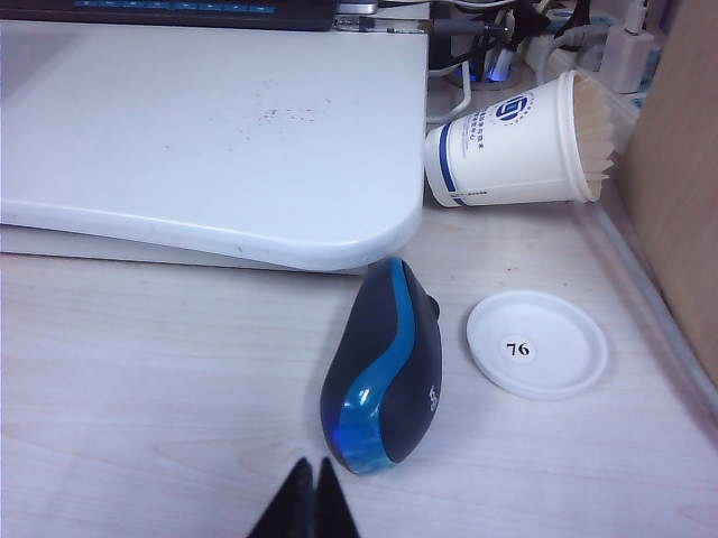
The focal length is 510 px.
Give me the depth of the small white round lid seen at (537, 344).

Approx. 262 mm

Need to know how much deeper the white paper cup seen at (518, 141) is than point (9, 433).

Approx. 52 mm

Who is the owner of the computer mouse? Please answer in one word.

Unknown

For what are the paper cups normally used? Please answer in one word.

Drinking

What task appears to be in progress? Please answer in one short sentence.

The gripper appears to be approaching an object on the desk, possibly to pick it up.

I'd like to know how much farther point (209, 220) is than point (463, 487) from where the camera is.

Approx. 43 mm

